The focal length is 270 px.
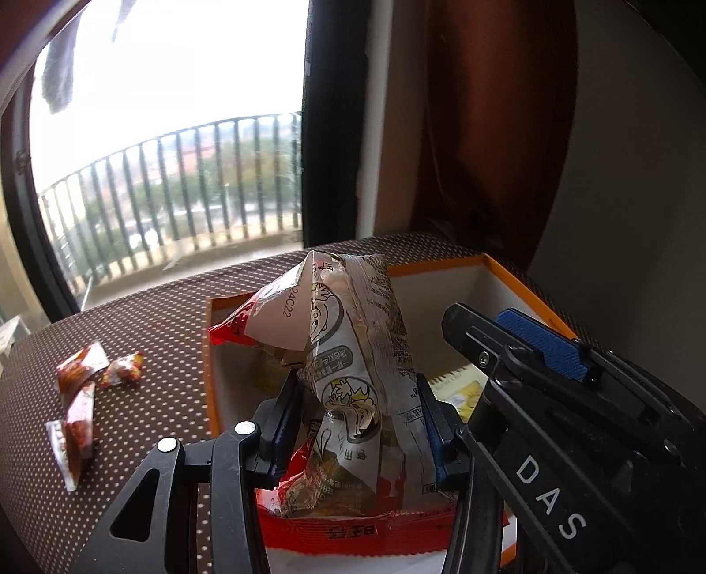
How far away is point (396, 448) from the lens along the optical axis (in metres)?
0.072

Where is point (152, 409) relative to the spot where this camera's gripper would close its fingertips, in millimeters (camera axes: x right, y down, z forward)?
(-227, 75, 98)

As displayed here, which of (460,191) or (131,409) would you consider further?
(460,191)

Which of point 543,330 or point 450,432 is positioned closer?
point 450,432

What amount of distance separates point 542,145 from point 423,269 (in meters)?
0.380

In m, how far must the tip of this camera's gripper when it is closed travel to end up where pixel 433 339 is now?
0.205

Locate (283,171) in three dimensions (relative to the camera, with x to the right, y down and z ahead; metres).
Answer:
(-0.162, -0.314, 0.545)

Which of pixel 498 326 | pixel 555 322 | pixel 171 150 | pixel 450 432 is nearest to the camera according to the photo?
pixel 450 432

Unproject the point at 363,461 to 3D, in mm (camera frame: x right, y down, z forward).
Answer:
(2, 42, 68)

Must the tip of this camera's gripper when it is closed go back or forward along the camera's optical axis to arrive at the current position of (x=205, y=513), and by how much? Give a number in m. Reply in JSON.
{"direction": "forward", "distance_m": 0.028}

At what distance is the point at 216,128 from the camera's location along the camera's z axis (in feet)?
1.357

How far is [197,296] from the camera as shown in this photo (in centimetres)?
38.4

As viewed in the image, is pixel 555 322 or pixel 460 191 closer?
pixel 555 322

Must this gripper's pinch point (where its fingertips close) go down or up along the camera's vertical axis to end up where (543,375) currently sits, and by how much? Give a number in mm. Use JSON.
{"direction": "up", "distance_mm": 18}

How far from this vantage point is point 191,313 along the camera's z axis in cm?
35.2

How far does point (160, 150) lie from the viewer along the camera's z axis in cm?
38.0

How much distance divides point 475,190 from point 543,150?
16.2 cm

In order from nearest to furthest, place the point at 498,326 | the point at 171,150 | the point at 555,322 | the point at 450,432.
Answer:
the point at 450,432, the point at 498,326, the point at 555,322, the point at 171,150

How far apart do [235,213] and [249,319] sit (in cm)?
57.6

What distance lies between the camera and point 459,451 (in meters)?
0.069

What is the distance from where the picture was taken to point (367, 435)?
2.74 inches

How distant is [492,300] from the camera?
29.1 centimetres

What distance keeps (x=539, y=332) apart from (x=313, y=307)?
0.332ft

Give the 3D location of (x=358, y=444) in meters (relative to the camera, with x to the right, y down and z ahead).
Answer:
(0.001, 0.037, 0.069)

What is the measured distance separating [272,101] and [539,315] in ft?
1.956

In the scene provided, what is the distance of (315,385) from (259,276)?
15.41 inches

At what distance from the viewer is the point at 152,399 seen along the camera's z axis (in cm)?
23.7
